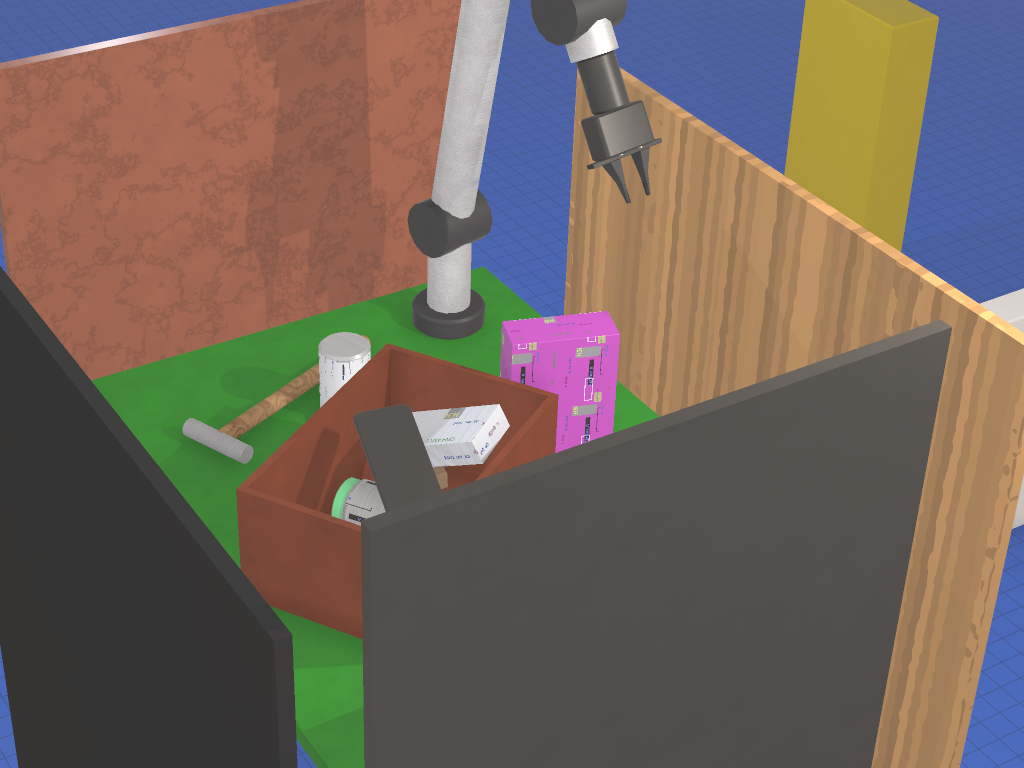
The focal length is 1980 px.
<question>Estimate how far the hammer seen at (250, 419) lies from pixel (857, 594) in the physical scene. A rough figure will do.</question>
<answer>About 3 ft.</answer>
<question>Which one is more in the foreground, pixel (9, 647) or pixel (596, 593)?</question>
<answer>Pixel (596, 593).</answer>
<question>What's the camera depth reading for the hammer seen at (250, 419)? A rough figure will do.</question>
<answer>About 9 ft.</answer>
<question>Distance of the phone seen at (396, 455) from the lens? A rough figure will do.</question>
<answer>About 8 ft.</answer>
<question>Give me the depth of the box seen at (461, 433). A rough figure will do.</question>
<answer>About 8 ft.</answer>
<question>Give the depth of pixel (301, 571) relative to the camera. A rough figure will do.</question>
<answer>About 8 ft.</answer>
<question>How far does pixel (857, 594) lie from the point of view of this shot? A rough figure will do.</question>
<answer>About 8 ft.</answer>
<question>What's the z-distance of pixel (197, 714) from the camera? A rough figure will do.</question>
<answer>About 7 ft.</answer>
